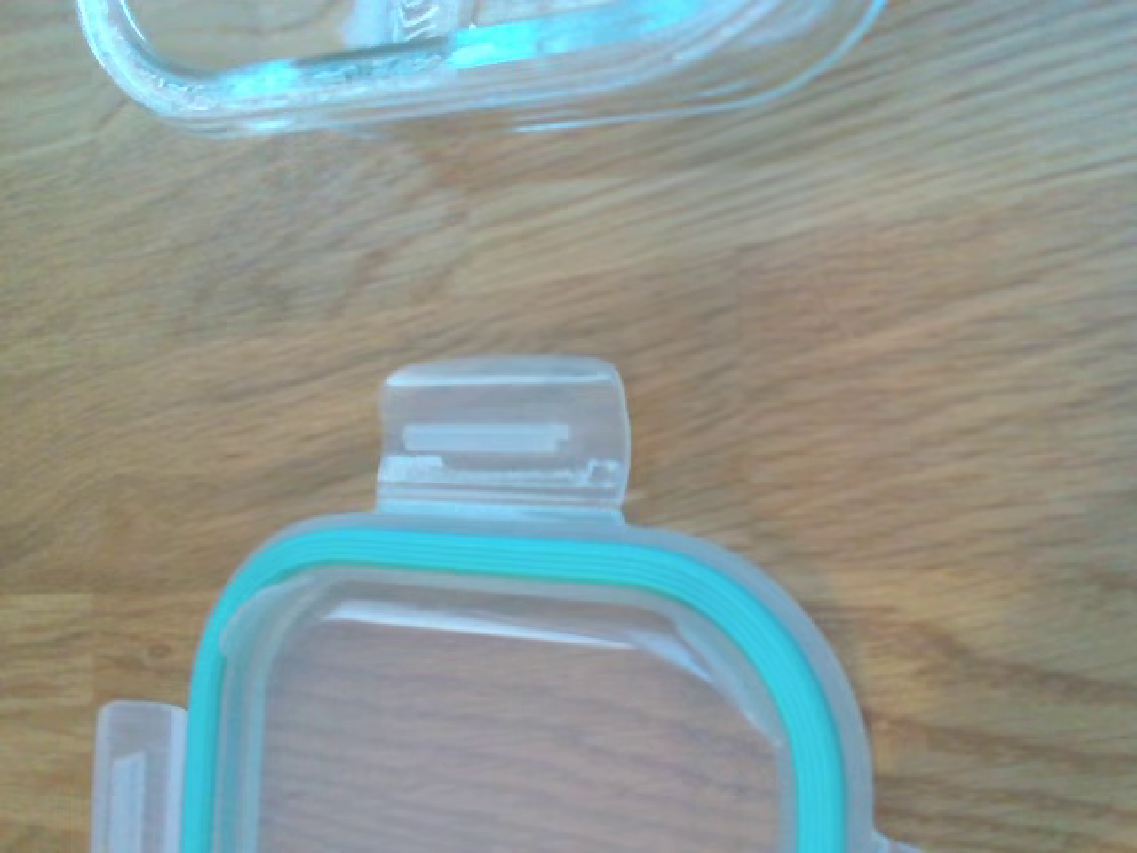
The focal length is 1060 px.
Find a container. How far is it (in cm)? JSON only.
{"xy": [519, 45], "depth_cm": 12.7}
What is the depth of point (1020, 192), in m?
0.147
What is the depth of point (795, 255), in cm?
16.2
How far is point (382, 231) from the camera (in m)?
0.202
